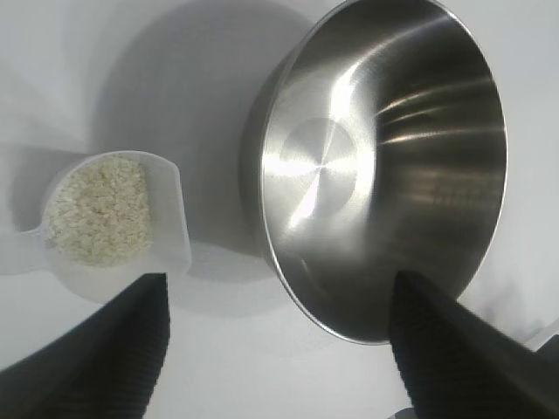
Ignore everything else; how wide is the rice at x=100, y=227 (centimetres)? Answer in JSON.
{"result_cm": 5.0}
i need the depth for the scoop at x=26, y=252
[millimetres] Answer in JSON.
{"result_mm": 250}
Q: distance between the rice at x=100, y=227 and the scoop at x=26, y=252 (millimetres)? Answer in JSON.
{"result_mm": 51}
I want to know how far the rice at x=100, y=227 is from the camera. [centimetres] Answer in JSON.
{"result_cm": 23.5}
